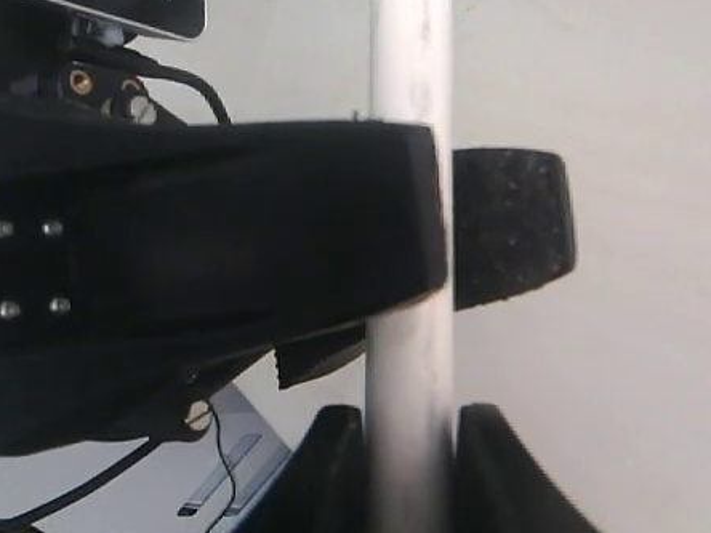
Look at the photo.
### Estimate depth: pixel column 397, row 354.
Approximately 10.7 centimetres.

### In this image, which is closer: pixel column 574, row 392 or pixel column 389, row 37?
Pixel column 389, row 37.

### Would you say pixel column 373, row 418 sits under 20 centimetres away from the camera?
Yes.

